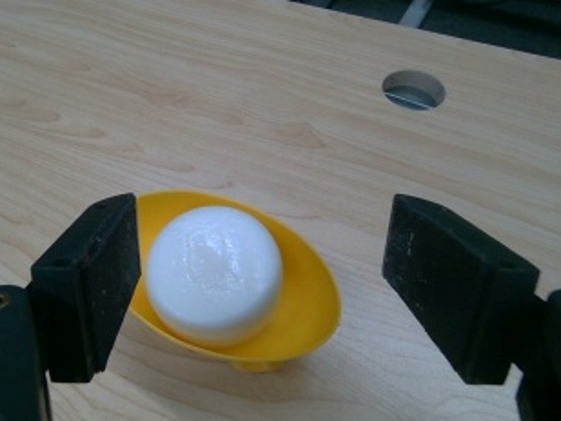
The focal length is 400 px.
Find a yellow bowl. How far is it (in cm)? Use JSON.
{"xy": [302, 327], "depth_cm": 18.1}
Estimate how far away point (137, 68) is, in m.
0.36
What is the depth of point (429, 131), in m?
0.30
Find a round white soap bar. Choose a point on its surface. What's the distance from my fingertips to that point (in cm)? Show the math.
Where the fingertips would meet: at (261, 229), depth ≈ 11.2 cm
Round white soap bar: at (213, 269), depth ≈ 17.9 cm
Forward = object depth - fingertip depth = 17.9 - 11.2 = 6.7 cm
Right of the fingertips ≈ -1.6 cm
Down from the fingertips ≈ 2.2 cm
Total distance = √(forward² + right² + down²) = √(6.7² + (-1.6)² + 2.2²) = 7.2 cm
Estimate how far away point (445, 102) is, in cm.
31.4
